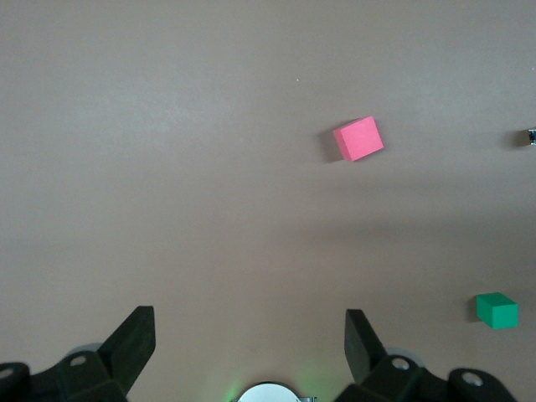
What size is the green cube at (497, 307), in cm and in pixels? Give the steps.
Physical size: about 7.3 cm
Endpoints: (497, 292), (497, 328)
Size in pixels = 328 - 292 = 36 px
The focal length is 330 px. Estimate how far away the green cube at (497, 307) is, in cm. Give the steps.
Distance = focal length * physical size / size in pixels = 330 * 7.3 / 36 = 66.9 cm
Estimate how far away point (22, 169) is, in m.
0.615
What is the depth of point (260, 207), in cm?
63.4
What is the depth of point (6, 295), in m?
0.663
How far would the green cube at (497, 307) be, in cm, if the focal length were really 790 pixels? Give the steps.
Distance = focal length * physical size / size in pixels = 790 * 7.3 / 36 = 160.2 cm
